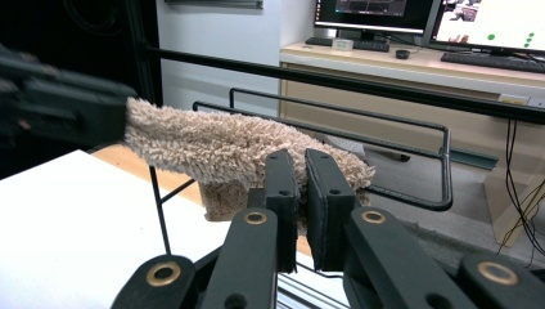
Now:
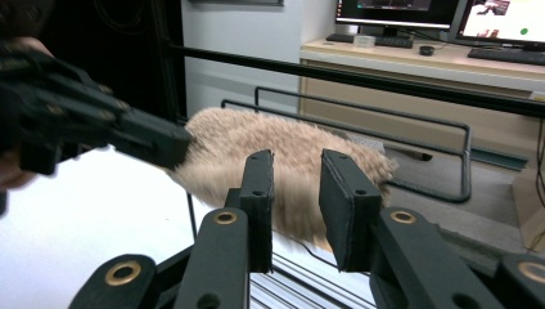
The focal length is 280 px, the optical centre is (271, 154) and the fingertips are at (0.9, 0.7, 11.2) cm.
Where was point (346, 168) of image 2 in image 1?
[325, 167]
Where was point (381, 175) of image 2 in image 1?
[358, 181]
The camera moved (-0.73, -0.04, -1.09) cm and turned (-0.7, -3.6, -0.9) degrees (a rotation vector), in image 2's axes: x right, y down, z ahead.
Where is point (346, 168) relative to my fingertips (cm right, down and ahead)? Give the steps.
Match in image 1: (325, 167)
Lens distortion: small
Without the rotation = (325, 167) rotated by (0.7, 3.6, 0.9) degrees = (343, 165)
Disparity in x = 343 - 346 = -3 px, too small to triangulate
Depth by eye ≈ 8.8 cm
Right of the camera = (x - centre x) × depth / focal length = (346 - 271) × 8.8 / 280 = 2.4 cm
Down from the camera = (y - centre y) × depth / focal length = (168 - 154) × 8.8 / 280 = 0.4 cm
Offset = (right, down, depth) - fingertips = (2.4, 0.4, 8.8) - (0.9, 0.7, 11.2) = (1.5, -0.3, -2.4) cm
Between the fingers? yes
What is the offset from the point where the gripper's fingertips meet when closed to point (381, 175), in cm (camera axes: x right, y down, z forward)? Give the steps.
Match in image 1: (358, 181)
Lens distortion: small
Without the rotation = (358, 181) rotated by (0.7, 3.6, 0.9) degrees = (377, 180)
Disparity in y = 180 - 175 = 5 px, too small to triangulate
Depth by eye ≈ 11.9 cm
Right of the camera = (x - centre x) × depth / focal length = (381 - 271) × 11.9 / 280 = 4.7 cm
Down from the camera = (y - centre y) × depth / focal length = (175 - 154) × 11.9 / 280 = 0.9 cm
Offset = (right, down, depth) - fingertips = (4.7, 0.9, 11.9) - (0.9, 0.7, 11.2) = (3.8, 0.2, 0.7) cm
Between the fingers? maybe
